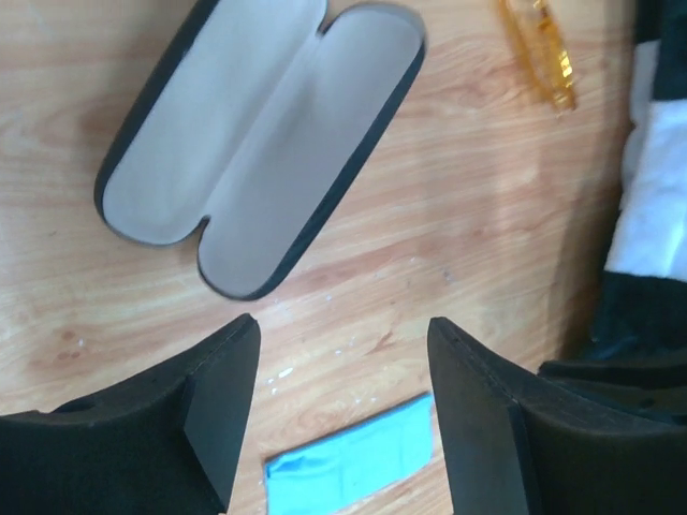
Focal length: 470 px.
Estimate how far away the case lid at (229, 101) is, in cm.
21.9
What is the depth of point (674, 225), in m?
0.36
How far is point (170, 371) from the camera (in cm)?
9.3
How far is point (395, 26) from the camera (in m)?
0.25
